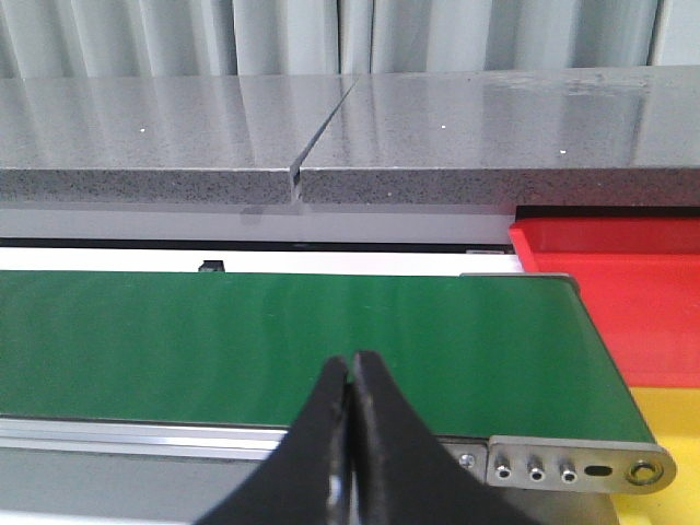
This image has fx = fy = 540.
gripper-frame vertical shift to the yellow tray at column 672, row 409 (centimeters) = down: 13.7
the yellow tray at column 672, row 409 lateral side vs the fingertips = right
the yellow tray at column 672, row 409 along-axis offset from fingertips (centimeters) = 18.0
